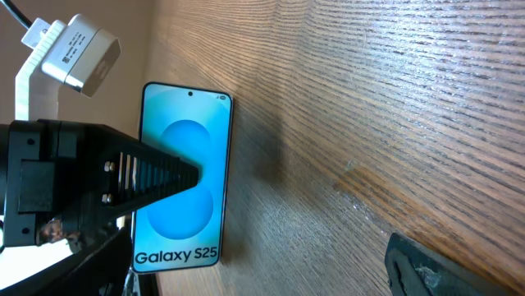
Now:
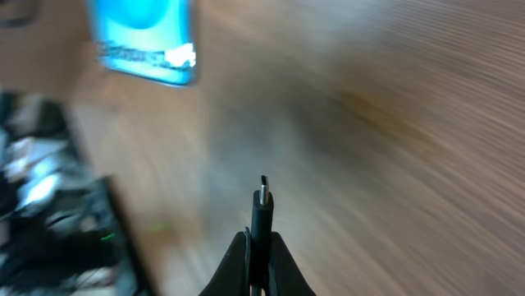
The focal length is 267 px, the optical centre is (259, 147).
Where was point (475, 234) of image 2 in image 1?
out of view
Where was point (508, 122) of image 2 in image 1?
out of view
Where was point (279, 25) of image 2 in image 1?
[264, 72]
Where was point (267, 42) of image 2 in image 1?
[254, 98]
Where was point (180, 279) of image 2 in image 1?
out of view
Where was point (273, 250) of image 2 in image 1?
on the gripper
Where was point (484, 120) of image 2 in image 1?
out of view
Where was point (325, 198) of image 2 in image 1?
out of view
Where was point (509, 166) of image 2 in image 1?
out of view
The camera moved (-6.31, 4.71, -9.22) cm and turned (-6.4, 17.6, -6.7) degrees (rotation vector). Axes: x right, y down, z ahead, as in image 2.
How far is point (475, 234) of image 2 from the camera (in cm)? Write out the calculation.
Same point in image 1: out of view, so can't triangulate
Estimated depth ~ 15.4 cm
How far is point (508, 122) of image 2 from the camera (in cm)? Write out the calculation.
Same point in image 1: out of view, so can't triangulate
Estimated depth ~ 14.9 cm
